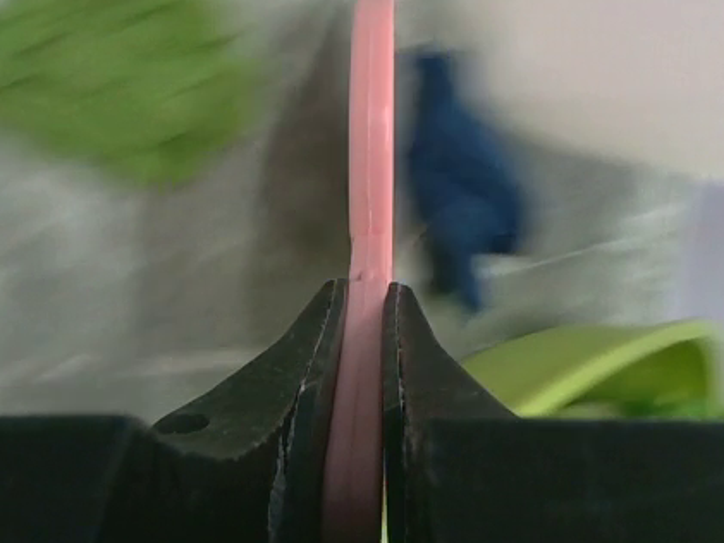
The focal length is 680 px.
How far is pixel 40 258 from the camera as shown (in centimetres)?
20.4

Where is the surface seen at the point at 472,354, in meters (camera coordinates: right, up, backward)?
(0.055, -0.041, -0.339)

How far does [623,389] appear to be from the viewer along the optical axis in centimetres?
34.8

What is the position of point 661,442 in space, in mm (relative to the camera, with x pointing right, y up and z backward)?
(14, -8, -32)

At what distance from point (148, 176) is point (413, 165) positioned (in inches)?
4.15

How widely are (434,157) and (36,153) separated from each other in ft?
0.470

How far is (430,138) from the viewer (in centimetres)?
26.8

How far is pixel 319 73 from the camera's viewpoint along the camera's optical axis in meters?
0.251

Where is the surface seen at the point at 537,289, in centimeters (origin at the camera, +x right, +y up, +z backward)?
(9.6, -1.0, -36.8)

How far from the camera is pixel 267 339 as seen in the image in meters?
0.263

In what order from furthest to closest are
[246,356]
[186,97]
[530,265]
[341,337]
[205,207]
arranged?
1. [530,265]
2. [246,356]
3. [205,207]
4. [186,97]
5. [341,337]

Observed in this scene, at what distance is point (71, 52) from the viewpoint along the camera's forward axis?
0.608 feet

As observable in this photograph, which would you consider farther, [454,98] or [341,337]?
[454,98]

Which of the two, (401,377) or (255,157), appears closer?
(401,377)

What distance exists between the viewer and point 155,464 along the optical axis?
0.038 m

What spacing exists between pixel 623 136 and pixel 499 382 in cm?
11.1

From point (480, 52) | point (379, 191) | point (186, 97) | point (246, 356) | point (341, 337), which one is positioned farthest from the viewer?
point (480, 52)

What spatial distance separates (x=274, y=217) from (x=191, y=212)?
0.033 metres

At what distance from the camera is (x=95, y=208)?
0.692ft

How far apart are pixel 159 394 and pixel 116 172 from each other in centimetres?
7.8

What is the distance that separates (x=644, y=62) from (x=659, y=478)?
0.222 metres

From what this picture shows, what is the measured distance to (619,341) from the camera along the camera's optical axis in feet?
0.972

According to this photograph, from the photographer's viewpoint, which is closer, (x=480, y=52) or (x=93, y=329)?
(x=93, y=329)
